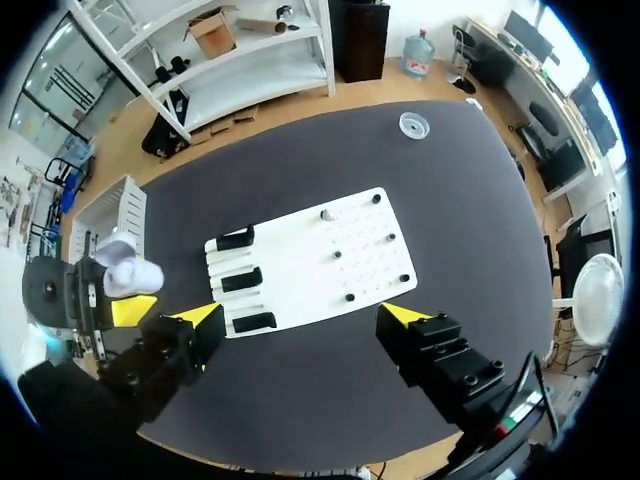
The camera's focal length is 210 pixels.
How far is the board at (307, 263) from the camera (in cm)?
30.5
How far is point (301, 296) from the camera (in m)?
0.284
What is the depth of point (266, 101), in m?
1.383
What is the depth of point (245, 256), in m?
0.308
